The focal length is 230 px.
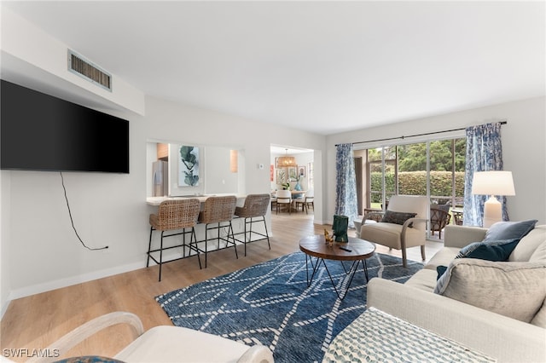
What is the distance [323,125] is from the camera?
5125mm

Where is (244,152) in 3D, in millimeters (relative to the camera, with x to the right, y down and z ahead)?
(-560, -560, 4469)

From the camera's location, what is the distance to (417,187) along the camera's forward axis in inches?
192

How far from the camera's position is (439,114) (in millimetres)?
4293

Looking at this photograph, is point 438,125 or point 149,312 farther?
point 438,125

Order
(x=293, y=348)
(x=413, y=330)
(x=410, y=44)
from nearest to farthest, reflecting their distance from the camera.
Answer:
1. (x=413, y=330)
2. (x=293, y=348)
3. (x=410, y=44)

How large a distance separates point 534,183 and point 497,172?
1.00 m

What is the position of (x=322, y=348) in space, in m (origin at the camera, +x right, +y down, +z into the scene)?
(0.35, 1.18, 1.61)

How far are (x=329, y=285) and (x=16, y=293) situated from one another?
3.22m

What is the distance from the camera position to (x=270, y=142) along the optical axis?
495cm

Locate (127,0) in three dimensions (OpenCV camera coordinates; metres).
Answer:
(-0.98, -1.22, 1.54)

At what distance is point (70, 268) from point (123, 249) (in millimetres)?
538

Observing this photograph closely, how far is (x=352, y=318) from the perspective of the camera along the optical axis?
1.94 meters

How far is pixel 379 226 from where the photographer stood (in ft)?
11.2

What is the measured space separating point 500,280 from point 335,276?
1.94m

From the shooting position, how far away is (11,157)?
1.83 meters

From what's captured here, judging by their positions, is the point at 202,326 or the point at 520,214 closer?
the point at 202,326

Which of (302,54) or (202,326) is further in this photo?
(302,54)

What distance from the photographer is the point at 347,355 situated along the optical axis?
2.43 ft

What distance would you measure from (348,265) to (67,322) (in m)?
3.02

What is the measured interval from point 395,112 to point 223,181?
12.4 ft

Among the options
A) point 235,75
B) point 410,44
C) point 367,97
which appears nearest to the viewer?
point 410,44

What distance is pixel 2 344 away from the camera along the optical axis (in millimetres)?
1692
